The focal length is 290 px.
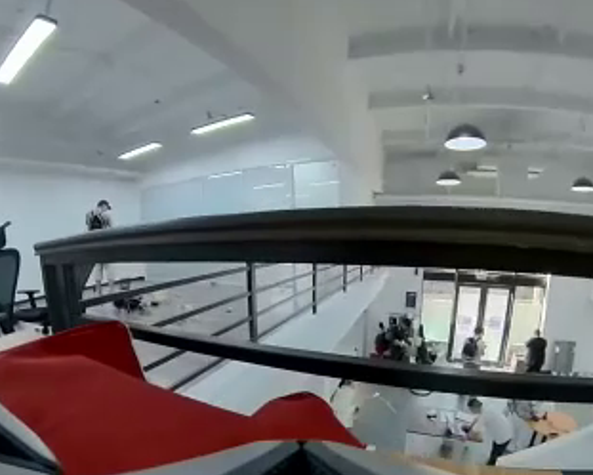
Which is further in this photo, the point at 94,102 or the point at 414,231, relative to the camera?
the point at 94,102

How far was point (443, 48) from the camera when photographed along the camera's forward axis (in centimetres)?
348.3

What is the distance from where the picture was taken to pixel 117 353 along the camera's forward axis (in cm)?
57.1

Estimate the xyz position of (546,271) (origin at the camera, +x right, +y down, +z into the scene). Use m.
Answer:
(0.304, 0.027, 0.286)

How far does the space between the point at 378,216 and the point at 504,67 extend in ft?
16.389

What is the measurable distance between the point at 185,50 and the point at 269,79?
2784mm

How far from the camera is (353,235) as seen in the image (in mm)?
374

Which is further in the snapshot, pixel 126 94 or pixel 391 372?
pixel 126 94

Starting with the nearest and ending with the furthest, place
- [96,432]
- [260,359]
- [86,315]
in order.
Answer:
[96,432]
[260,359]
[86,315]

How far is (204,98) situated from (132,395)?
5.870 m

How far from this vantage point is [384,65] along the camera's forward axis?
4146 millimetres

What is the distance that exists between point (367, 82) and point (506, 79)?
2.192 metres

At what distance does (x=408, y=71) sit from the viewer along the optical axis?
418.0 centimetres

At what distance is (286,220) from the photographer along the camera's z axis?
41.5cm

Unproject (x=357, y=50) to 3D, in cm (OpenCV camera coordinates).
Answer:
(83.5, -268.8, 389.2)

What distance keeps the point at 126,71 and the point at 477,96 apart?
5636 millimetres

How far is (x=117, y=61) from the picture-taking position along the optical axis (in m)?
3.870

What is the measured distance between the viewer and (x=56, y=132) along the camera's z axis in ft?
16.756

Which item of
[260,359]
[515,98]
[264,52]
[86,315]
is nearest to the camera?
[260,359]

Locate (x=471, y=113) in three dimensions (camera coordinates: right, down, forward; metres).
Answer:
(3.165, -2.407, 4.843)

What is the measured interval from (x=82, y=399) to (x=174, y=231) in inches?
12.48

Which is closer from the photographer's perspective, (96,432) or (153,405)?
(96,432)

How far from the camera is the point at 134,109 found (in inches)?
215.03
